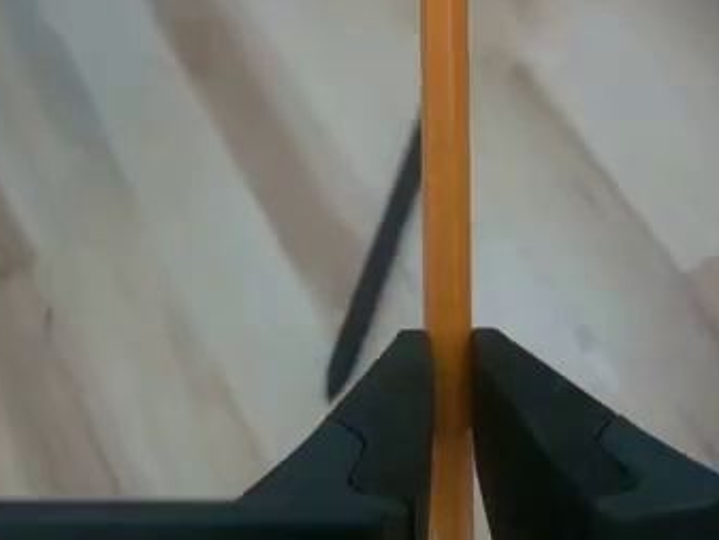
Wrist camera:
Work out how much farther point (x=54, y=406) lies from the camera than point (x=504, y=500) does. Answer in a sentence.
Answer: The difference in camera distance, point (x=54, y=406) minus point (x=504, y=500), is 19.1 cm.
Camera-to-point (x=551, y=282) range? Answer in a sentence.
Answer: The camera is separated from point (x=551, y=282) by 27.1 cm.
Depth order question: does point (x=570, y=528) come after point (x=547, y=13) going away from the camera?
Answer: no
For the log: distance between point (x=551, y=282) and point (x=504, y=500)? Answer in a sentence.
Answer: A straight line from point (x=551, y=282) to point (x=504, y=500) would be 19.2 cm long.
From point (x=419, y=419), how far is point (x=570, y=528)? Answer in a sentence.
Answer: The distance from point (x=419, y=419) to point (x=570, y=528) is 1.9 cm.
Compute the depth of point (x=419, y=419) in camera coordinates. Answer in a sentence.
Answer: Relative to the camera, point (x=419, y=419) sits at a depth of 7.7 cm.
